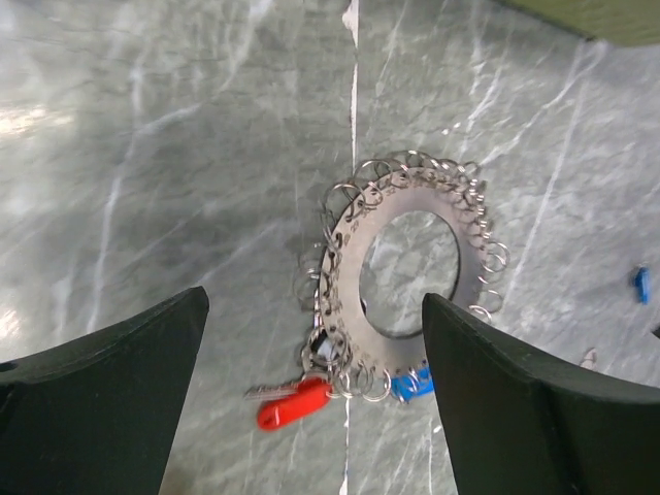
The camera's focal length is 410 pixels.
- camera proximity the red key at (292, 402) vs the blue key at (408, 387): The red key
